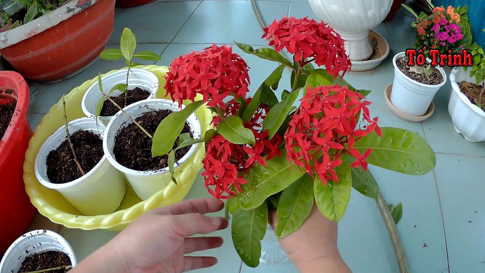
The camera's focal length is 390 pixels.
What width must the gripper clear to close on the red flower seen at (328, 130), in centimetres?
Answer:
8.3 cm
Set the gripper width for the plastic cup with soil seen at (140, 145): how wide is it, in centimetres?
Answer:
15.5 cm
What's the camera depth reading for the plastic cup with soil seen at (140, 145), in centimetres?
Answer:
65.5 cm
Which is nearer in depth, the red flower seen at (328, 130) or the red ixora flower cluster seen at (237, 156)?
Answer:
the red flower
